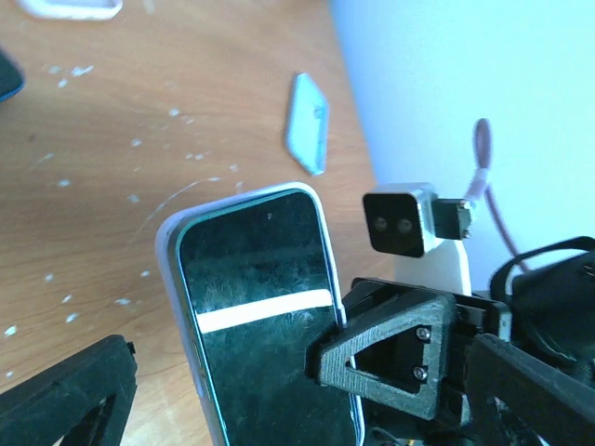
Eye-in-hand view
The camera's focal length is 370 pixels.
end effector to the phone at pixel (x=246, y=262) axial:
54 mm
hand lateral shift for the phone at pixel (x=246, y=262):
21 mm to the left
